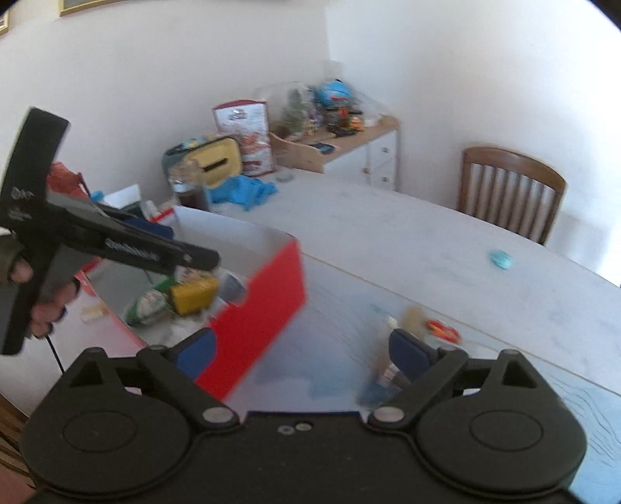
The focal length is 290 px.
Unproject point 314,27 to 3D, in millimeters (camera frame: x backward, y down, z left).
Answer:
(-968, -1064, -42)

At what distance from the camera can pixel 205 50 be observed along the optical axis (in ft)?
2.26

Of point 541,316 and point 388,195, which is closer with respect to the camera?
point 541,316

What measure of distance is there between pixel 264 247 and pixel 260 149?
1.584 feet

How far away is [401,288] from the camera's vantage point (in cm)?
41.6

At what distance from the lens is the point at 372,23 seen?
2.924 feet

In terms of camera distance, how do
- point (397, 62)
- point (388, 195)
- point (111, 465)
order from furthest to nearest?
1. point (397, 62)
2. point (388, 195)
3. point (111, 465)

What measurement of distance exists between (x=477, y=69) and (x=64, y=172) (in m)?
1.29

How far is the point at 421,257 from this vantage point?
467 millimetres

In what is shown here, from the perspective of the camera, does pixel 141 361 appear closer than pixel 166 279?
Yes

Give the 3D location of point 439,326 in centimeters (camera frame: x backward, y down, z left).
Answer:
(-34.0, 8.0, -17.4)

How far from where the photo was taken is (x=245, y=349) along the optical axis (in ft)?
1.03

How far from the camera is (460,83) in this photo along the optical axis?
33.37 inches

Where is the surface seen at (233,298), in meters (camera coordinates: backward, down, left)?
(-0.355, 0.043, 0.091)

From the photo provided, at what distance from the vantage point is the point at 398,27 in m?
0.84

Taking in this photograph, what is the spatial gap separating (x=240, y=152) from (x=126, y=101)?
14.93 inches

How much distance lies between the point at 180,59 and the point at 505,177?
122.2 cm

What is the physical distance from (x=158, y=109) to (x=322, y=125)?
69.7 cm

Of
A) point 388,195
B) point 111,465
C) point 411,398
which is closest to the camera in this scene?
point 111,465

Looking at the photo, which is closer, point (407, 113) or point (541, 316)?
point (541, 316)

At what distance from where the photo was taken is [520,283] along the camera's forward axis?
15.19 inches

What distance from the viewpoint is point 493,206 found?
0.99 meters

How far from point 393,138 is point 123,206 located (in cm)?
106.6
